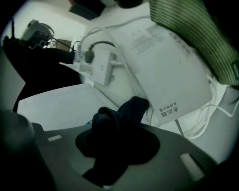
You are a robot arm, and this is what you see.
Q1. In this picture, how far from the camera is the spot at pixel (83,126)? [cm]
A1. 8.2

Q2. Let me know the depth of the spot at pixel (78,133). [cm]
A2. 6.4

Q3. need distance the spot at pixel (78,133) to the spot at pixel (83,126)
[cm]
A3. 1.8

